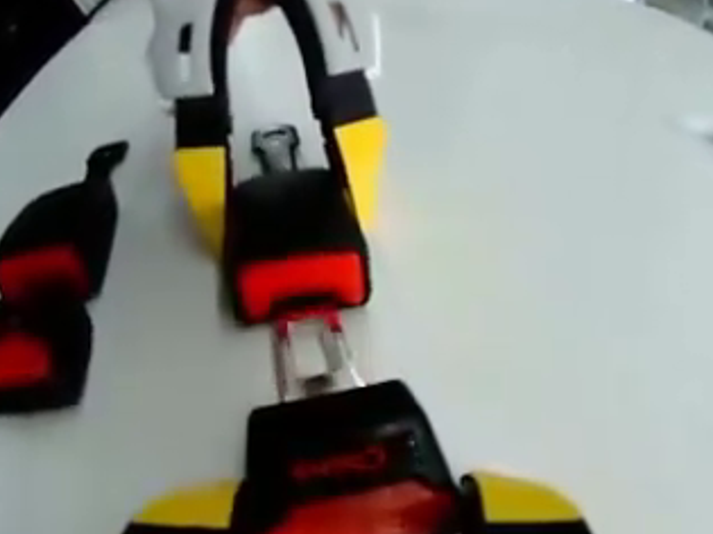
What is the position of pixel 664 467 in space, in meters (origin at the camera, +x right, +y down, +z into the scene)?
(0.102, 0.065, 0.124)

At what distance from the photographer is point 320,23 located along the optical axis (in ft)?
0.585

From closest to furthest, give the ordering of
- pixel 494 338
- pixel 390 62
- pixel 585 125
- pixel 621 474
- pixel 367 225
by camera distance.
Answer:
pixel 621 474 < pixel 494 338 < pixel 367 225 < pixel 585 125 < pixel 390 62

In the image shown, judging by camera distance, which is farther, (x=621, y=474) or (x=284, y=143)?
(x=284, y=143)

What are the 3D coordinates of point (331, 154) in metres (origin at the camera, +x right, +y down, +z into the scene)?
(-0.011, -0.048, 0.202)

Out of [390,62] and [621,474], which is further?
[390,62]

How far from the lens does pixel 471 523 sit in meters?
0.089

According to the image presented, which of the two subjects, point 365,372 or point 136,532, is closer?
point 136,532

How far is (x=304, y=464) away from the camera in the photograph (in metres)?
0.103

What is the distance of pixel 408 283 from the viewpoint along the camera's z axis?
0.189 metres

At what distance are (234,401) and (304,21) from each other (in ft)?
0.497

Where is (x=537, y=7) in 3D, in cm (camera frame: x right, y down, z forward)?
(27.7, -39.1, 61.0)

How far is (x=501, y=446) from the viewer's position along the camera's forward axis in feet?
0.444

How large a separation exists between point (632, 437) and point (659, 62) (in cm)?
51.0

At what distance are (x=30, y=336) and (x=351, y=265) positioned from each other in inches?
4.39

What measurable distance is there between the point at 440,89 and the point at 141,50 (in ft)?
1.210

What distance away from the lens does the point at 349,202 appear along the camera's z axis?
18.4 centimetres

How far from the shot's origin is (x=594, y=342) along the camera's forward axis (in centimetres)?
16.4

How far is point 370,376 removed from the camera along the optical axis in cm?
15.6

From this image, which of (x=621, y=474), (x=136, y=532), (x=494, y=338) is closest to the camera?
(x=136, y=532)

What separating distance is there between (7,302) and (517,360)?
0.190m

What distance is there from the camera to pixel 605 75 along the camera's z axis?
387 mm

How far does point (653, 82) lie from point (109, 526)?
530 millimetres
